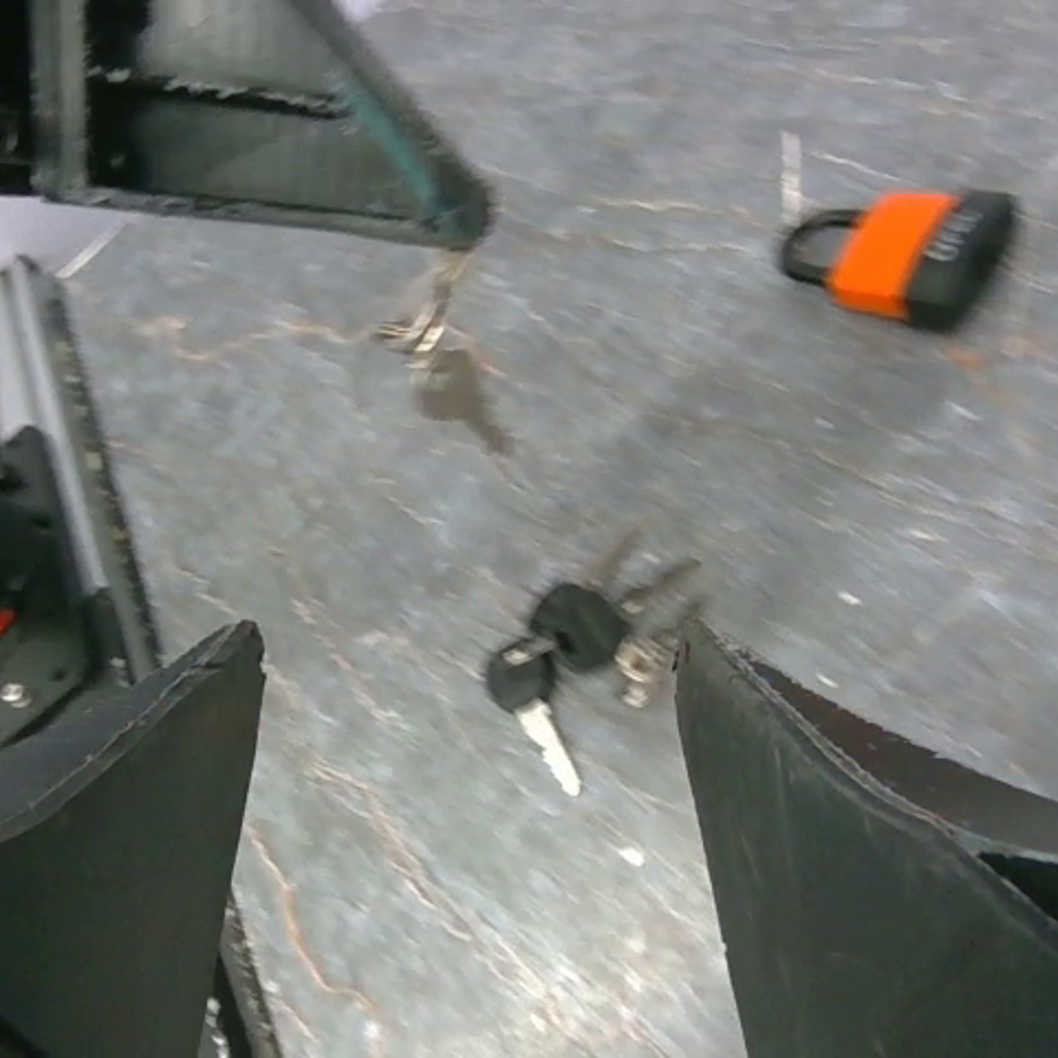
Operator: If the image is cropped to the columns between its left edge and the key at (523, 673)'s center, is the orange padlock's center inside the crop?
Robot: no
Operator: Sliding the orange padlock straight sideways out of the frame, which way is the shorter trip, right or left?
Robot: right
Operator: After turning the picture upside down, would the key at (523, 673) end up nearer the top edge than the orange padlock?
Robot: yes
